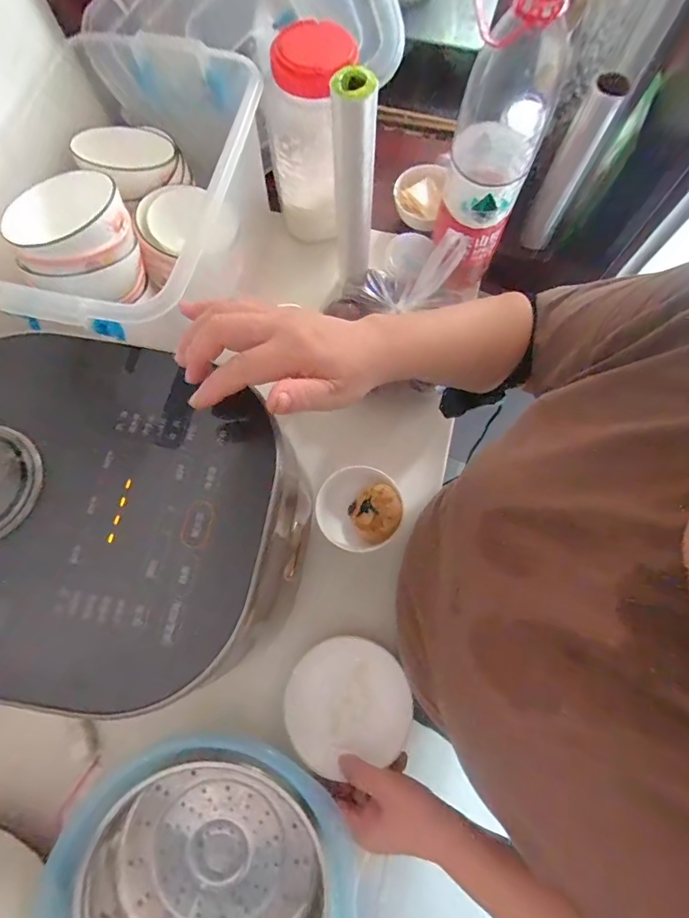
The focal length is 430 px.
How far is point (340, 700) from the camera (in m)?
0.436
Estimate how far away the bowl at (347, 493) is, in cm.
48.7
